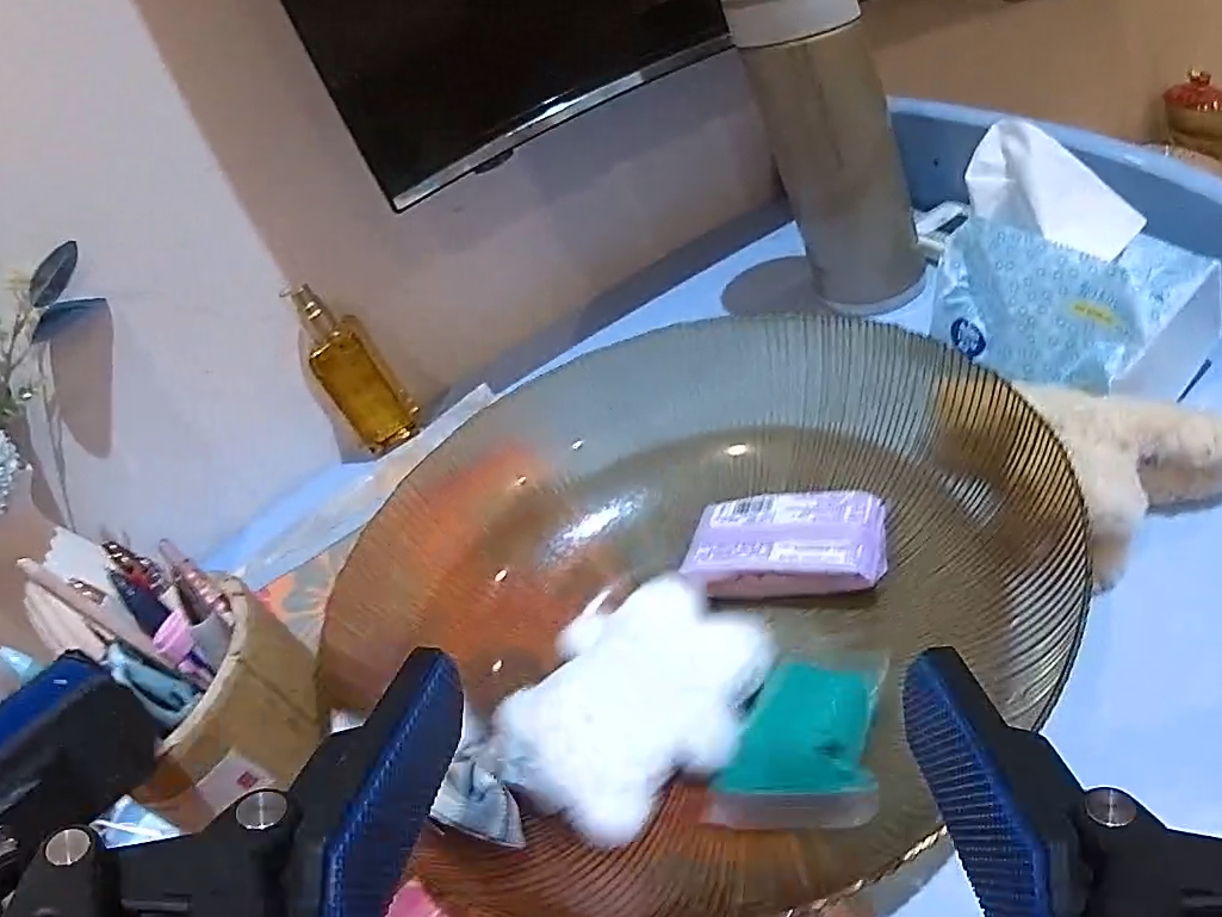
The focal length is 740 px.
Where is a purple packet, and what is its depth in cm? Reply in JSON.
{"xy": [787, 543], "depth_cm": 29.1}
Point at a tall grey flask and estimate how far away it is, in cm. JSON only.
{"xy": [824, 144], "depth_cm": 36.2}
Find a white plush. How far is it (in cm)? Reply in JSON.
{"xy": [633, 710], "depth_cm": 24.3}
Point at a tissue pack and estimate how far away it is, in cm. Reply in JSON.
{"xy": [1073, 302], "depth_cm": 29.0}
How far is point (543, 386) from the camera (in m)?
0.35
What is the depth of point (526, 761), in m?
0.23
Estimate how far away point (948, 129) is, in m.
0.43
